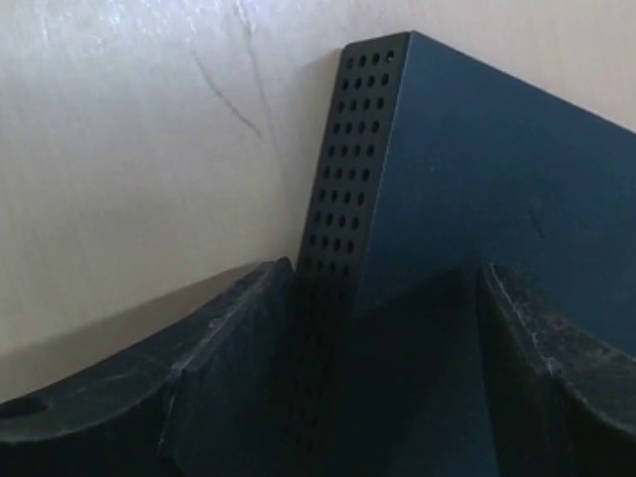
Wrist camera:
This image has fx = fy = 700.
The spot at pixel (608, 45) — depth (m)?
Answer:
0.201
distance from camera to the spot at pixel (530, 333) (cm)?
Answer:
9.8
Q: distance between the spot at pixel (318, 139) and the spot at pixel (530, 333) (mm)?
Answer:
73
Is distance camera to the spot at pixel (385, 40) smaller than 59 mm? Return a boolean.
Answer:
false
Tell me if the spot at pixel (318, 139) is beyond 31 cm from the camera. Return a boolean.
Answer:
false
